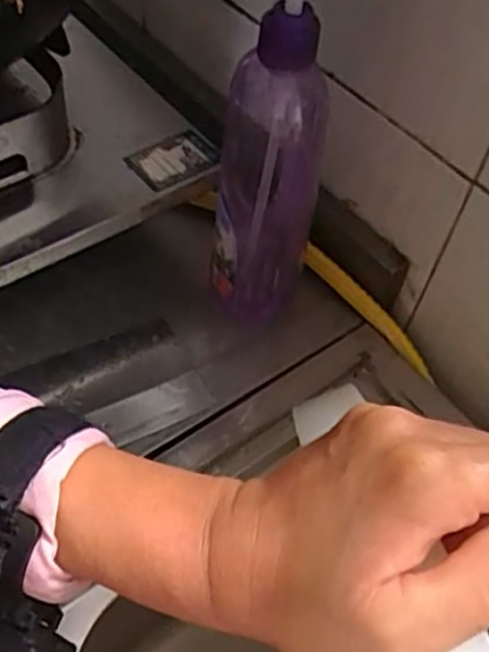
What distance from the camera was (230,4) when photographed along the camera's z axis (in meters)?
0.613

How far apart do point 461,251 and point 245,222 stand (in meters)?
0.165

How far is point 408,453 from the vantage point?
19.8 centimetres

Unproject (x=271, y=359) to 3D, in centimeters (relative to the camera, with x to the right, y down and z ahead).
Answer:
(2.0, 3.0, 56.3)

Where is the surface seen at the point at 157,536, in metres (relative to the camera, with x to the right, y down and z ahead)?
(-0.029, 0.071, 0.227)

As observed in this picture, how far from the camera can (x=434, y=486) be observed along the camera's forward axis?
18.9cm

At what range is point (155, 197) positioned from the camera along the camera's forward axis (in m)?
0.524

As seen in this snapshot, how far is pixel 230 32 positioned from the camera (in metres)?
0.636

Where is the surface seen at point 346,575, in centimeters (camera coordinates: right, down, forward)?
(2.8, 6.9, 18.9)

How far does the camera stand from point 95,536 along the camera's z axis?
0.757ft

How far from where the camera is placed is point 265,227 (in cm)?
53.9

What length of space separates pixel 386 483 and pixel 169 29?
0.607 metres

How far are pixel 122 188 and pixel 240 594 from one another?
15.18 inches

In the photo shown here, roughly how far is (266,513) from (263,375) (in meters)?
0.343

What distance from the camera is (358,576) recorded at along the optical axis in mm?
187

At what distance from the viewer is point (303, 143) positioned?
496 mm
